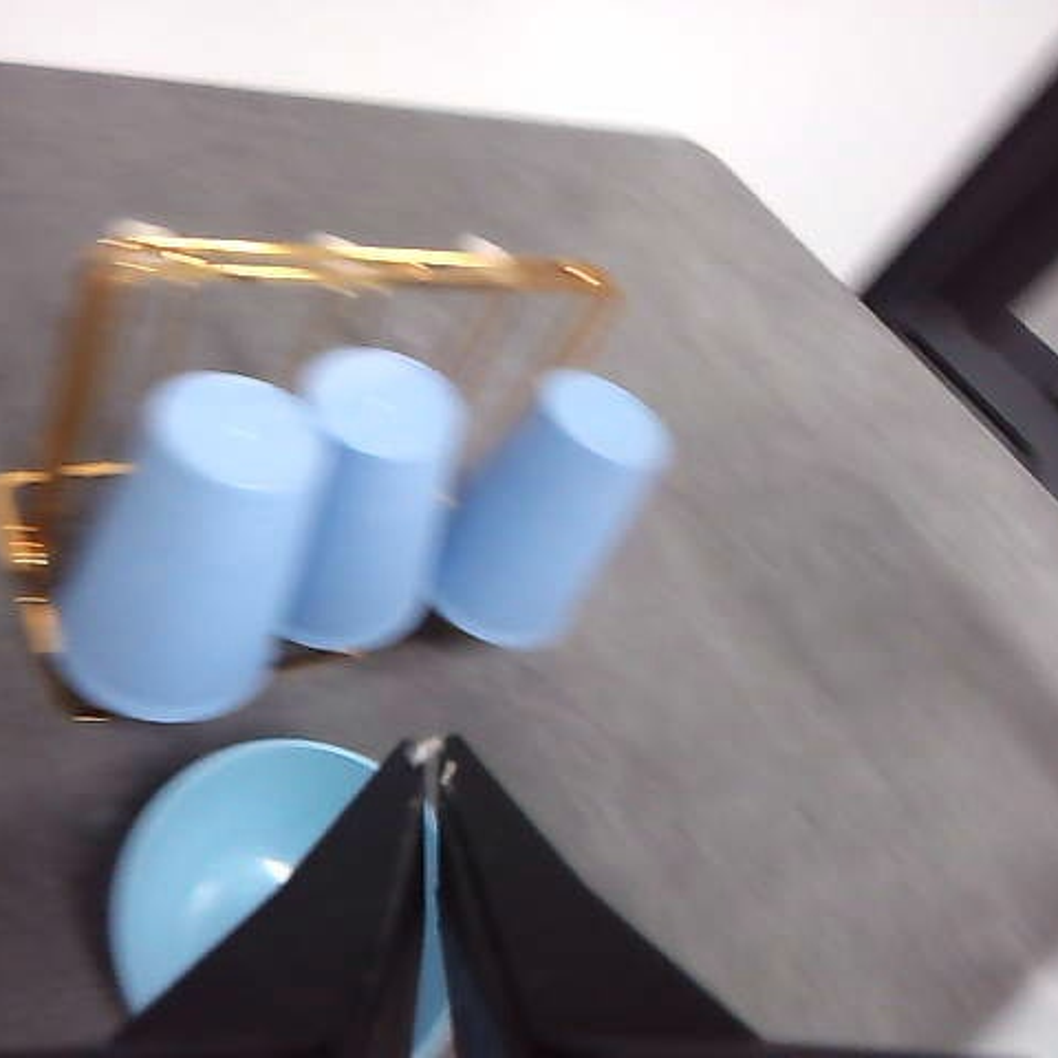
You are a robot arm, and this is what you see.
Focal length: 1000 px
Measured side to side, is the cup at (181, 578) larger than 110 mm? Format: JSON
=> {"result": false}
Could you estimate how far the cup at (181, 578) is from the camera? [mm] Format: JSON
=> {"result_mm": 325}
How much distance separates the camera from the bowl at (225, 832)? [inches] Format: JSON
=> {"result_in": 14.4}
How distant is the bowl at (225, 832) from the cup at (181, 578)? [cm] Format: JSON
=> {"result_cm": 10.3}
